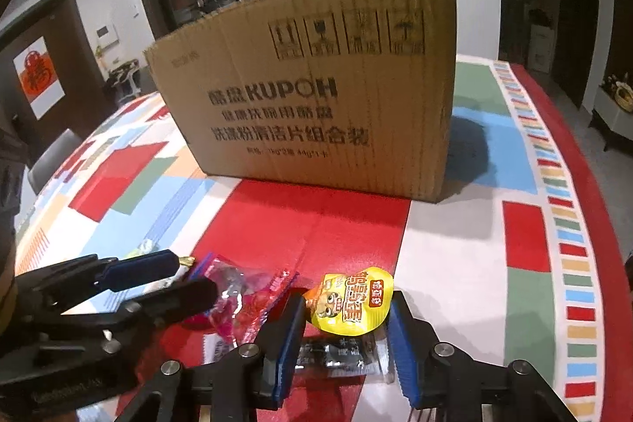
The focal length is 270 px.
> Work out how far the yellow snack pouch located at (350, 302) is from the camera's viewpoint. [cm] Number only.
11.3
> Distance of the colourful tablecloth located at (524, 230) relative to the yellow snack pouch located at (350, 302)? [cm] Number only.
13.8
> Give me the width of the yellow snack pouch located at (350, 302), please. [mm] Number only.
36
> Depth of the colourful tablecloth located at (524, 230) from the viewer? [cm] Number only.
16.3
